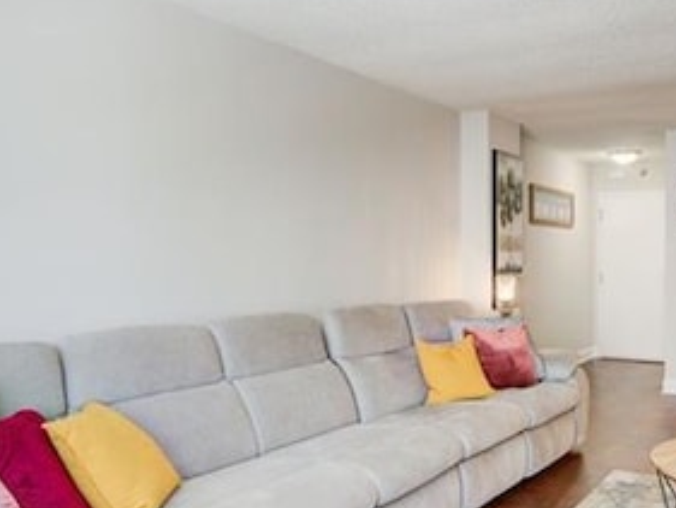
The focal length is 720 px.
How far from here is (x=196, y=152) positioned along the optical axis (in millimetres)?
3310

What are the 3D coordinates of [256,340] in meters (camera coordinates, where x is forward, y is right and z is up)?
(3.21, -0.34, -0.38)

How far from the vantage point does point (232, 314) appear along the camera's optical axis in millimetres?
3476

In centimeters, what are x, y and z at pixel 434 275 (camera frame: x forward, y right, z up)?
(499, 70, -16)

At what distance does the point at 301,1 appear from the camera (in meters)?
3.11

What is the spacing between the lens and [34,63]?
2747 mm

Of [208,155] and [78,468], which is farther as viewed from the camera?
[208,155]

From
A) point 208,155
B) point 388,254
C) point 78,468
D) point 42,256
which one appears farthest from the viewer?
point 388,254

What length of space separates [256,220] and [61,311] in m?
1.08

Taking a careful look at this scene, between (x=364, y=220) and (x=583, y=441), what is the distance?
77.9 inches

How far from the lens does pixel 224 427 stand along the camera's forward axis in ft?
9.22

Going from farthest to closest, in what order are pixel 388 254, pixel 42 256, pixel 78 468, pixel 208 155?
pixel 388 254 > pixel 208 155 > pixel 42 256 > pixel 78 468

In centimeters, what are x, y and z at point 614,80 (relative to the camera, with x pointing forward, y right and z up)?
(420, 170, 106)

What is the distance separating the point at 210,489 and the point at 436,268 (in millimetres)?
2892

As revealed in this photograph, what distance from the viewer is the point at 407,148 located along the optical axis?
15.6 ft

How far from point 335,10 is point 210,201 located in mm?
1013

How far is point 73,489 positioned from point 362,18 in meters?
2.25

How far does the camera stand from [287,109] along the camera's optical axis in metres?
3.80

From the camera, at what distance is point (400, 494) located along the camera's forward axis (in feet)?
8.78

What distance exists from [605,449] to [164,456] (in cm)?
291

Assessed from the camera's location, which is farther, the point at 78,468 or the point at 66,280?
the point at 66,280

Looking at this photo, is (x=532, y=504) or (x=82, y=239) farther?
(x=532, y=504)

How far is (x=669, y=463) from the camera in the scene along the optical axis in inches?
98.2
